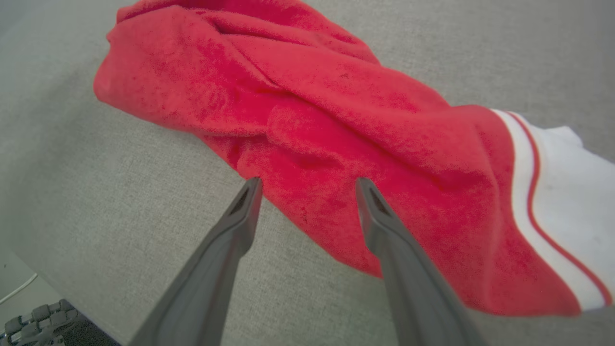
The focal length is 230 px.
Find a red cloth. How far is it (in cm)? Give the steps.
Position in the image: (336, 110)
Opposite edges: (323, 248), (405, 75)
Size in the image = √((405 − 323)² + (248 − 75)²) = 191 px
True size ≈ 11.0 cm
Distance = focal length × true size ÷ size in the image = 230 × 11.0 ÷ 191 = 13.2 cm
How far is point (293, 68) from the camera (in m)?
0.138
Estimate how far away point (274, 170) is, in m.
0.149
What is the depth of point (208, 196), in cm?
17.1
